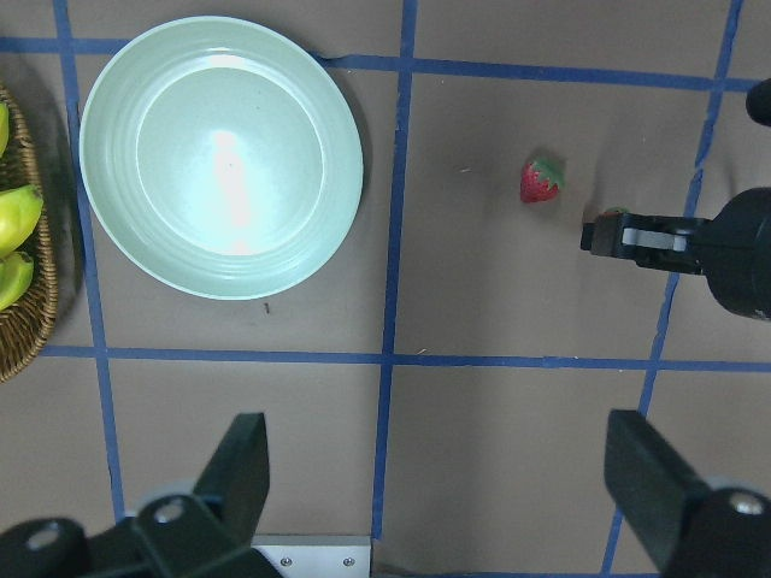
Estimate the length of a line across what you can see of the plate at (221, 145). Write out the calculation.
Physical span ≈ 19.5 cm
Edge pixels: (80, 158), (362, 158)
Span in the image = 362 − 80 = 282 px
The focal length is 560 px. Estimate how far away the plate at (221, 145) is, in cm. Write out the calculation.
Depth = focal length × physical span / span in the image = 560 × 19.5 / 282 = 38.7 cm
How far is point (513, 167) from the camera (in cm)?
43.4
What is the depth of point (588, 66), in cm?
41.3
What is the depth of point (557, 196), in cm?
44.4
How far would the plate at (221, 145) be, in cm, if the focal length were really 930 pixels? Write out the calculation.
Depth = focal length × physical span / span in the image = 930 × 19.5 / 282 = 64.3 cm
